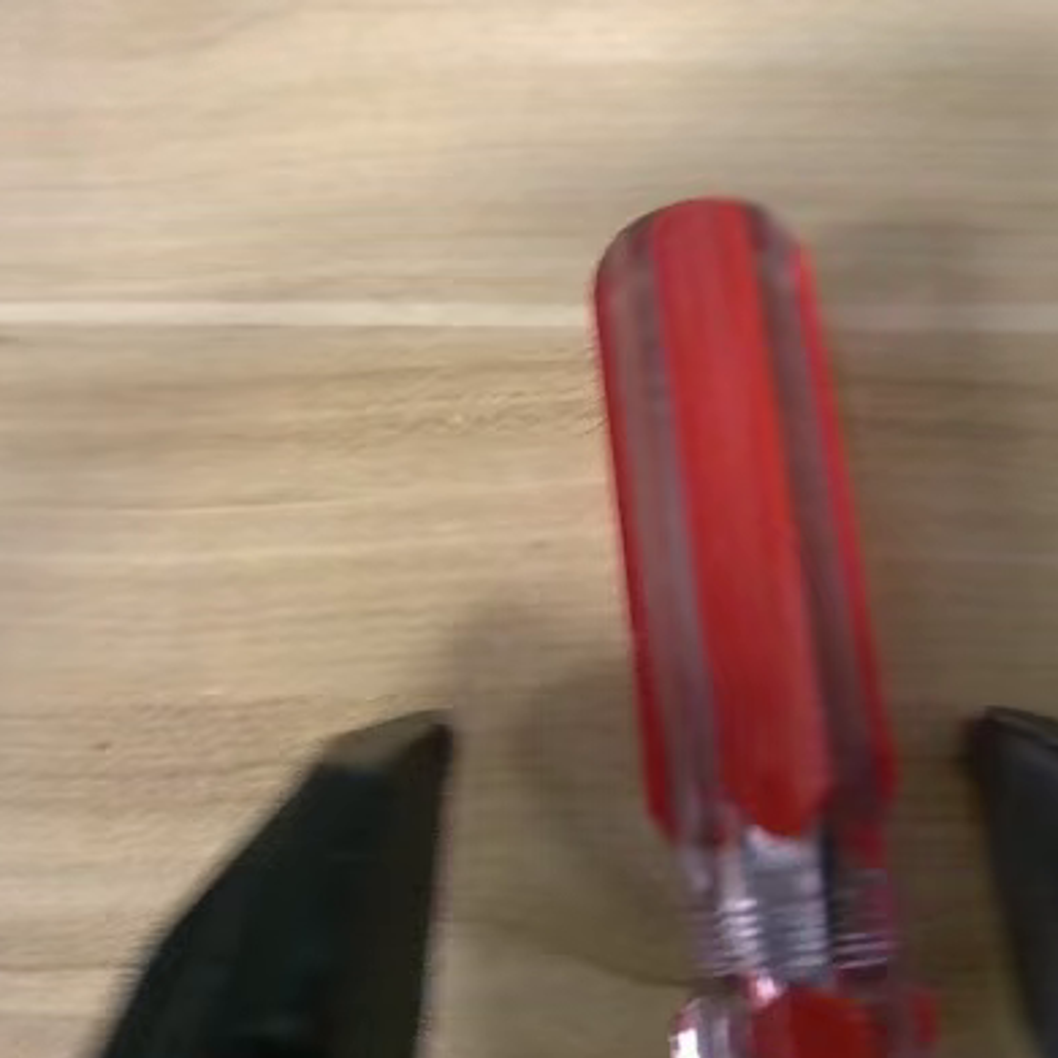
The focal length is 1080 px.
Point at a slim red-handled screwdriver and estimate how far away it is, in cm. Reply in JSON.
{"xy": [750, 625], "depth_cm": 9.4}
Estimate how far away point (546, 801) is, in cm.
11.3
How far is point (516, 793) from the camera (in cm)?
11.3
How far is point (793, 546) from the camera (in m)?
0.095
